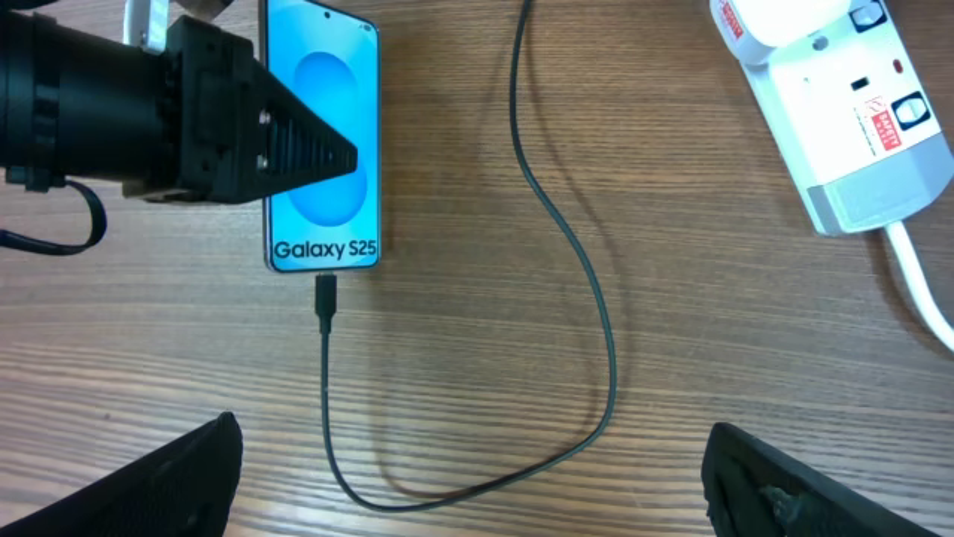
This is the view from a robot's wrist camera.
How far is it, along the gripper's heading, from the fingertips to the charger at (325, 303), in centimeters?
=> 18.5 centimeters forward.
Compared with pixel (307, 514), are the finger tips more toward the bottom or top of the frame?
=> The finger tips are closer to the top edge than pixel (307, 514).
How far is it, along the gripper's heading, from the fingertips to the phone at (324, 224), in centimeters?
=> 18.2 centimeters forward.
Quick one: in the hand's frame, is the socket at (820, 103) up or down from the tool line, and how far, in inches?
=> The up/down move of the end effector in its own frame that lines it up with the socket at (820, 103) is 1.8 inches up.
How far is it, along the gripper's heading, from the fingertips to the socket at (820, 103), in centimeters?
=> 18.8 centimeters forward.
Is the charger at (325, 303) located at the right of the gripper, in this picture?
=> no
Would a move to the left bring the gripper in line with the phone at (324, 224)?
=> yes
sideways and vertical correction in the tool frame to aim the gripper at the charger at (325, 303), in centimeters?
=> Go 9.0 centimeters to the left and 7.1 centimeters down.
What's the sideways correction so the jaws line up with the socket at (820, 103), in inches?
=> 7.0 inches to the right or so.
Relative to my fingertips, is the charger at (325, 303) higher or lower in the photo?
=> In the photo, the charger at (325, 303) appears higher than the fingertips.
